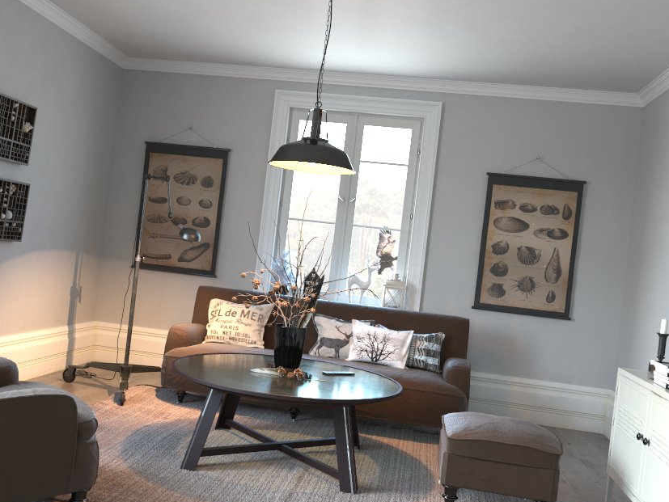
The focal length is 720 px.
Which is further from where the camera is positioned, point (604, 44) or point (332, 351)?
point (332, 351)

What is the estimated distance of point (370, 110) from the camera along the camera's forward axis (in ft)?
20.1

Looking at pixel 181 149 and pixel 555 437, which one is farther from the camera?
pixel 181 149

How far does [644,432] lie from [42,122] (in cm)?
439

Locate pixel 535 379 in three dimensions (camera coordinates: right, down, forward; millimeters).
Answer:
(1649, 1054, 5940)

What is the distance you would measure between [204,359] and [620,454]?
91.2 inches

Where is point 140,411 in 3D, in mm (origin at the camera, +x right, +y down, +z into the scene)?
(-1272, 1049, 4658)

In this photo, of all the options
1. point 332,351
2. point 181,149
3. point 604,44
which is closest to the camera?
point 604,44

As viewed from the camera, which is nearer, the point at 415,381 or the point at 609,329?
the point at 415,381

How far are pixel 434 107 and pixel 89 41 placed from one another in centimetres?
287

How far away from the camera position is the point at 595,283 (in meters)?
5.90

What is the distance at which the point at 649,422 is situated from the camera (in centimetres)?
331

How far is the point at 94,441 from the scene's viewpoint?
2832 mm

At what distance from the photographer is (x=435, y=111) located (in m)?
6.06

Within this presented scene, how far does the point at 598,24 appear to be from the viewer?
14.3ft

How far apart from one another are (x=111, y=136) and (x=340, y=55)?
7.30ft

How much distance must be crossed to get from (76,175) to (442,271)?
313 cm

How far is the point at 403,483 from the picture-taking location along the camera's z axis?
3.86 meters

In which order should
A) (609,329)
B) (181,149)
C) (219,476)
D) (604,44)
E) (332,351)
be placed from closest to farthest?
(219,476) < (604,44) < (332,351) < (609,329) < (181,149)

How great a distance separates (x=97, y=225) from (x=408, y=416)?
129 inches

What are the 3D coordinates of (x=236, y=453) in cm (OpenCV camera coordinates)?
(-53, 109, 385)

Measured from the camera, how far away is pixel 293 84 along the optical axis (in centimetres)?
623

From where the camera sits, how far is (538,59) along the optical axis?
518 cm
